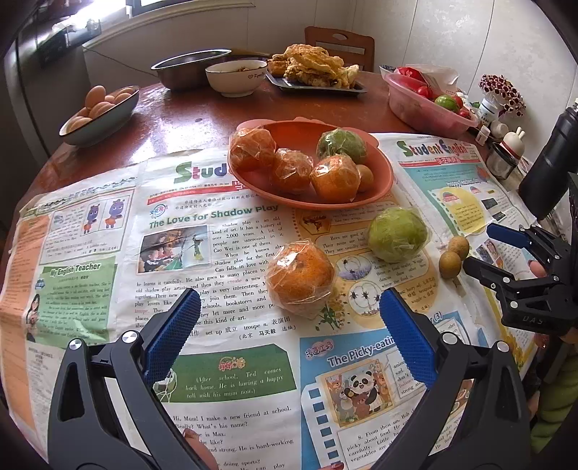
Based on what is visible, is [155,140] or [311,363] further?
[155,140]

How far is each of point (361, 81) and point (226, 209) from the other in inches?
21.89

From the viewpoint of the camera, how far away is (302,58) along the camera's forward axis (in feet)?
1.173

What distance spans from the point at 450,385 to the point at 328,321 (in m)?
0.101

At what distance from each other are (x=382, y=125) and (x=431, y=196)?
6.59 inches

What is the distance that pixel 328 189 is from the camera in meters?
0.168

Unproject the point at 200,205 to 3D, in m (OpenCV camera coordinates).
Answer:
(-0.078, -0.023, 0.184)

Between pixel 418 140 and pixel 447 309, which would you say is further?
pixel 418 140

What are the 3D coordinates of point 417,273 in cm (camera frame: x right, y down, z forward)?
(10.6, 3.5, 16.1)

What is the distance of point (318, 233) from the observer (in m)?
0.177

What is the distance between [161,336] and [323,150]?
0.645ft

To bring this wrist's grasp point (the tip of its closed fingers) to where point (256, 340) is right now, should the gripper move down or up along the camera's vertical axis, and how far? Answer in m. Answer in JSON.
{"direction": "down", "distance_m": 0.033}

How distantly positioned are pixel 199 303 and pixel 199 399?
6.4 centimetres

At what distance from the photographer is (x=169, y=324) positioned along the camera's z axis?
7.7 centimetres

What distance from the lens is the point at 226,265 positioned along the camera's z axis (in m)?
0.155

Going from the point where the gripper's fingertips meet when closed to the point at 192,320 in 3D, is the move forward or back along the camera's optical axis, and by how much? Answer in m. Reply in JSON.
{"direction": "back", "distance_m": 0.032}

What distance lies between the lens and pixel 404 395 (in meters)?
0.104

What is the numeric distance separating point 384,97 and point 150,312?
1.885ft

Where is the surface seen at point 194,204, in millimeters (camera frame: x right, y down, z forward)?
(-83, -24, 183)

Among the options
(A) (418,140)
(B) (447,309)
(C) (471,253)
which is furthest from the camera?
(A) (418,140)

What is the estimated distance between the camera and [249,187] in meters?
0.166

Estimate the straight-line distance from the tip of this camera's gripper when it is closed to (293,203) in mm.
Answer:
62

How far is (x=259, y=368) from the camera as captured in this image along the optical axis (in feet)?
0.379

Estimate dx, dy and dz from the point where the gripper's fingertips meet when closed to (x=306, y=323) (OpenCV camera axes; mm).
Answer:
(12, 24, 4)

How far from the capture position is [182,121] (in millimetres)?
286

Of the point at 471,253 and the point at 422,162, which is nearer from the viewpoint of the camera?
the point at 471,253

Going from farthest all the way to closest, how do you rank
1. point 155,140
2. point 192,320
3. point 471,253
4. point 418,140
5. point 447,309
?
1. point 418,140
2. point 155,140
3. point 471,253
4. point 447,309
5. point 192,320
